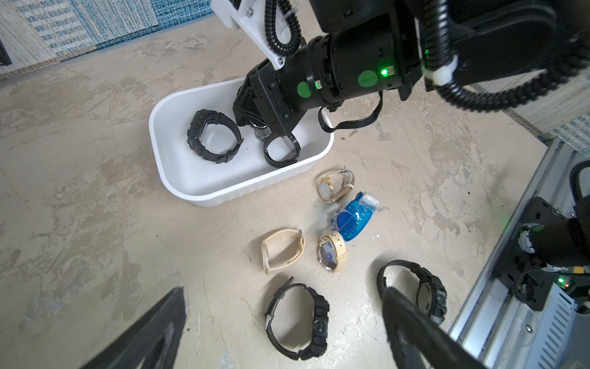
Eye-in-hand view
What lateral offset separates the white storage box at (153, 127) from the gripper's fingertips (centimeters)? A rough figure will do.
The lateral move that lines the hand up with the white storage box at (153, 127) is 17 centimeters left.

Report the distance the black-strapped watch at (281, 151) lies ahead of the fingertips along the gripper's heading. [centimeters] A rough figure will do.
The forward distance from the fingertips along the approach axis to the black-strapped watch at (281, 151) is 27 centimeters.

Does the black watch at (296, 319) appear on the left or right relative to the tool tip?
With respect to the fingers, the black watch at (296, 319) is located on the right.

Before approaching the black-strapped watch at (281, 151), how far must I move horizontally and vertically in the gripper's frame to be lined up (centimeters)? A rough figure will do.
The in-plane displacement from the gripper axis to the black-strapped watch at (281, 151) amounts to 1 centimeter left and 3 centimeters down.

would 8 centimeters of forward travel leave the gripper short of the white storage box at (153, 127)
yes

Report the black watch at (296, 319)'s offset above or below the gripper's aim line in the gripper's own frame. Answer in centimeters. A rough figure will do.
For the arm to point straight at the black watch at (296, 319), its up/down shift in the gripper frame is 18 centimeters down.

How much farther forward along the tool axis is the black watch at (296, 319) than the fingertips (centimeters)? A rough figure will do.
Along where the gripper points, the separation between its tips and the black watch at (296, 319) is 10 centimeters.

